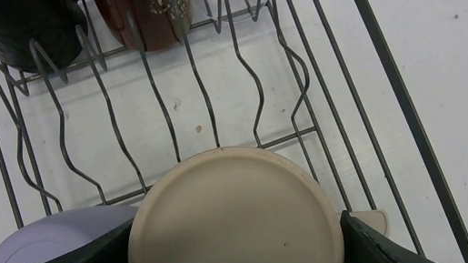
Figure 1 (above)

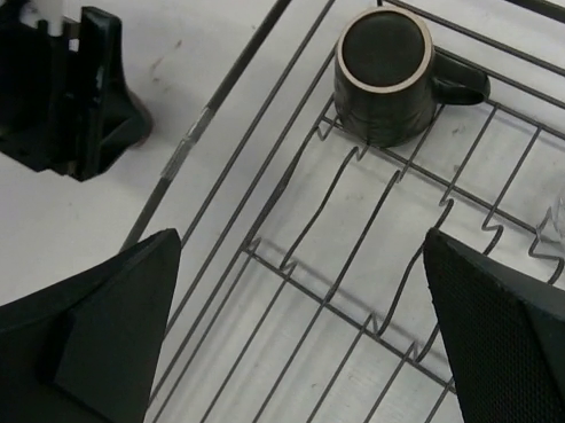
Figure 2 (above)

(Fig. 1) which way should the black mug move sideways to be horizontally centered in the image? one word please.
right
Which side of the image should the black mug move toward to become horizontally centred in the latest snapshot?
left
